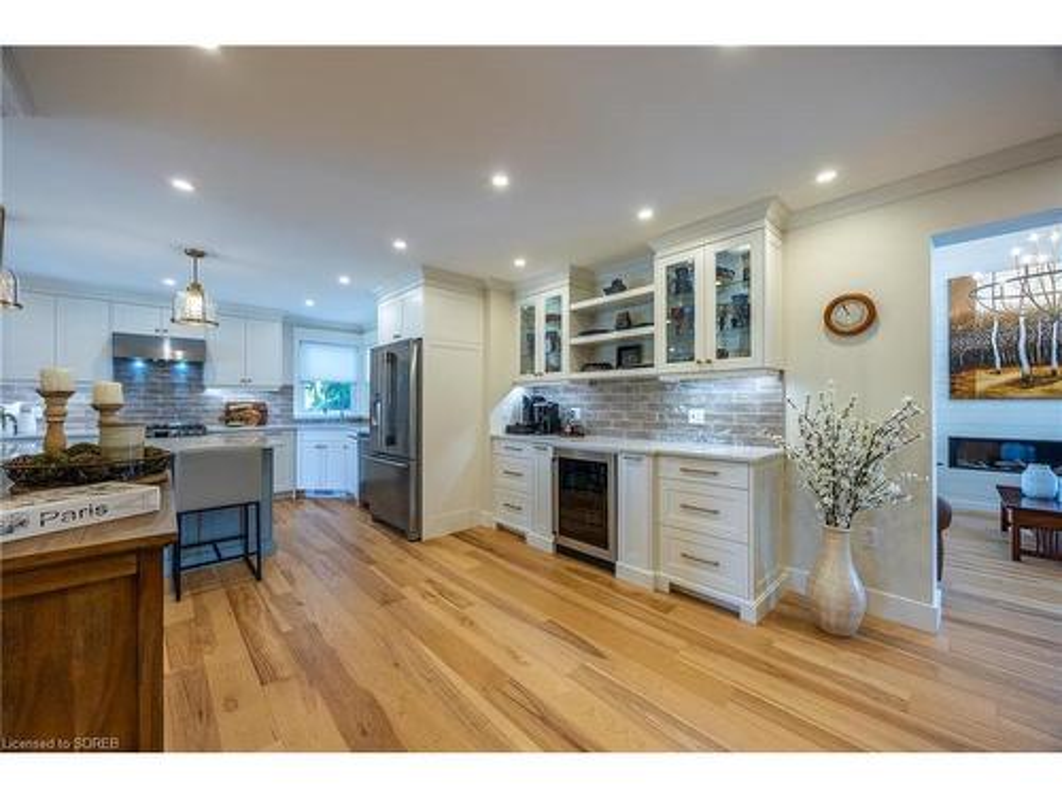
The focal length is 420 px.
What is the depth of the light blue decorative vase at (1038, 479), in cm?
327.3
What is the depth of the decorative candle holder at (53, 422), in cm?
137.6
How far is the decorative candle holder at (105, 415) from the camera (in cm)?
154.7
